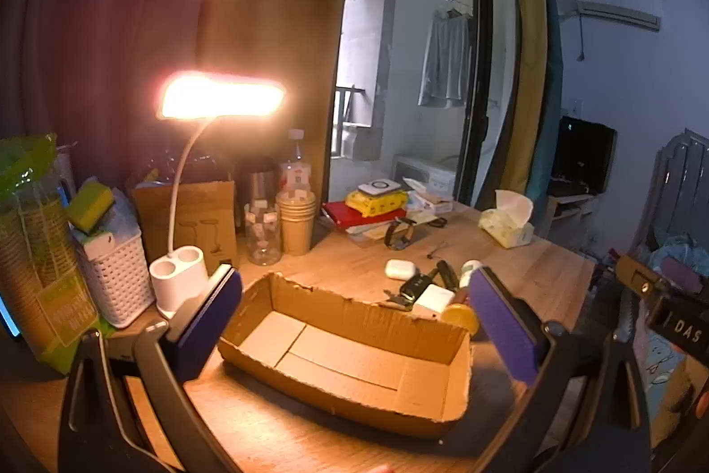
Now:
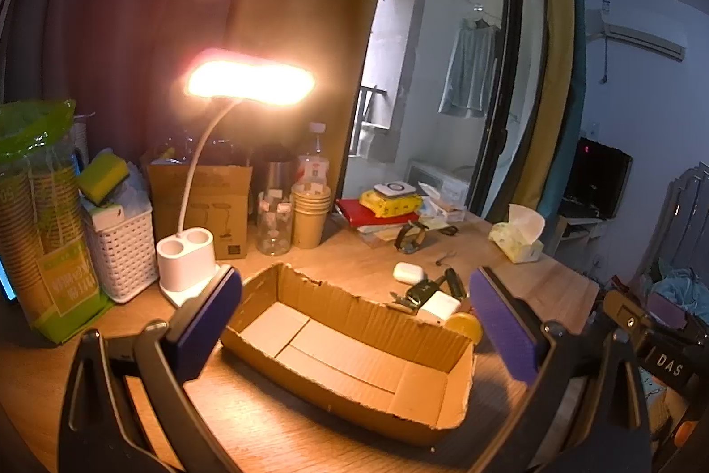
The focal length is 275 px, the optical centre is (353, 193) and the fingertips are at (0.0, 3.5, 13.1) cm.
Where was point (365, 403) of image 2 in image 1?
[367, 402]
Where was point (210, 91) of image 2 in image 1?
[183, 114]
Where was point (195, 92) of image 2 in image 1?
[169, 115]
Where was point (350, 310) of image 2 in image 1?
[344, 312]
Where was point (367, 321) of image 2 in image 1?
[362, 321]
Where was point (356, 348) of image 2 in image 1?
[355, 349]
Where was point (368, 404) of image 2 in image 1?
[370, 404]
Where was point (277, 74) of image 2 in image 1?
[248, 89]
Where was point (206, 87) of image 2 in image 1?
[179, 110]
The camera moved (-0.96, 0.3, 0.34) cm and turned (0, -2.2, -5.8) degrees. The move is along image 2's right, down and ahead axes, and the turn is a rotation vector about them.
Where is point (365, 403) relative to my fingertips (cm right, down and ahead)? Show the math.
In image 1: (367, 402)
Lens distortion: too large to triangulate
Estimated depth: about 23.1 cm
Right of the camera: about 1.3 cm
Down from the camera: about 22.5 cm
From the fingertips = (right, down, depth) - fingertips = (1.3, 22.5, 23.1) - (0.0, 3.5, 13.1) = (1.3, 19.0, 10.0) cm
Would closing now pinch that exact spot? no
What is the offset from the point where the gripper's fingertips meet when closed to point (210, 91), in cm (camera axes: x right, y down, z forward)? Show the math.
In image 1: (183, 114)
Lens distortion: too large to triangulate
Estimated depth: about 19.9 cm
Right of the camera: about -12.1 cm
Down from the camera: about -8.6 cm
From the fingertips = (right, down, depth) - fingertips = (-12.1, -8.6, 19.9) - (0.0, 3.5, 13.1) = (-12.1, -12.1, 6.8) cm
Would closing now pinch that exact spot? no
